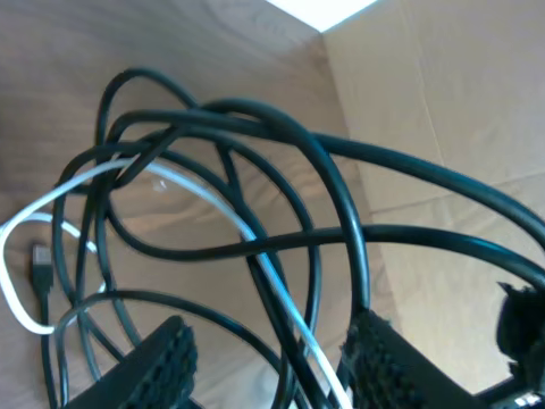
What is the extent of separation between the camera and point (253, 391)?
0.406m

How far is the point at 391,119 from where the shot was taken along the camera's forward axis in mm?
760

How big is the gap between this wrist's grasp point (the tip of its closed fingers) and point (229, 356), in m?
0.323

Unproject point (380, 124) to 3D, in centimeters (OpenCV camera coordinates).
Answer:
(22.7, -16.8, 77.3)

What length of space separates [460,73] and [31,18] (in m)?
0.673

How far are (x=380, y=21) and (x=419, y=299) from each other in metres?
0.580

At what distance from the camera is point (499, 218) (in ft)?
2.224

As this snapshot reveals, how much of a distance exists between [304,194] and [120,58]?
331mm

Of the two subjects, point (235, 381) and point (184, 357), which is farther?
point (235, 381)

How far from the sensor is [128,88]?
356 millimetres

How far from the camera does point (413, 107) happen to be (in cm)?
73.3

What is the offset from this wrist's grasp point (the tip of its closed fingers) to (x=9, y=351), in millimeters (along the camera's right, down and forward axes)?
(-169, 61, 140)

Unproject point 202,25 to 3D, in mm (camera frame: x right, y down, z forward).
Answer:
(-91, -232, 476)

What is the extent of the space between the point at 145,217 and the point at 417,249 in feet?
1.974

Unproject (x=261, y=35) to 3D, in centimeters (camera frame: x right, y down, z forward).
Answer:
(-1.8, -27.3, 59.6)

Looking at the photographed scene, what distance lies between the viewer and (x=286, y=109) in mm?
608

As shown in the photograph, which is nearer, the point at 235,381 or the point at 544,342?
the point at 544,342

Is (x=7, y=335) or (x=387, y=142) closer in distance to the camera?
(x=7, y=335)

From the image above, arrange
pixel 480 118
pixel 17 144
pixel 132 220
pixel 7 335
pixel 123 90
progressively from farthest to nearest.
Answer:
pixel 480 118 → pixel 123 90 → pixel 132 220 → pixel 17 144 → pixel 7 335

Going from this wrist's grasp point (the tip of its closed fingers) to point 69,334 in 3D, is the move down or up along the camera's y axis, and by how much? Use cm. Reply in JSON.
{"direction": "down", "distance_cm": 6.1}

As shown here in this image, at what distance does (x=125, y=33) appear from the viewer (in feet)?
1.209

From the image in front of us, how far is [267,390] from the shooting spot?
0.424 metres

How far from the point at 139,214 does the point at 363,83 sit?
23.85 inches

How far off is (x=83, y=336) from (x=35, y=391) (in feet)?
0.138

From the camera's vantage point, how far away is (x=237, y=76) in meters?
0.515

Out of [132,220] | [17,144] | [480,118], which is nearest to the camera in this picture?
[17,144]

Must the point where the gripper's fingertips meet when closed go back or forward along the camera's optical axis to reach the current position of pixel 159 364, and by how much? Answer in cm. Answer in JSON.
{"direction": "back", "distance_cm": 2.5}
